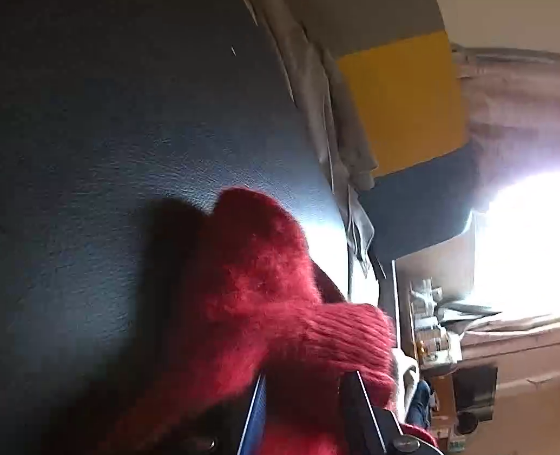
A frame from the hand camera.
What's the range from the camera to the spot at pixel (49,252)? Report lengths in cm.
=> 7.9 centimetres
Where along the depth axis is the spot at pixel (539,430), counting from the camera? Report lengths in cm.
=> 204.0 centimetres
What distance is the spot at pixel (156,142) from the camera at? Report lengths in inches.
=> 5.3 inches
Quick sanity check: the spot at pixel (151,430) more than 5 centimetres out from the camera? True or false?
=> true
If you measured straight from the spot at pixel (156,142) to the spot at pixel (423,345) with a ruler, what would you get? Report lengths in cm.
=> 167.9 centimetres
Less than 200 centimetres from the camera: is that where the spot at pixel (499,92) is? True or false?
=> true
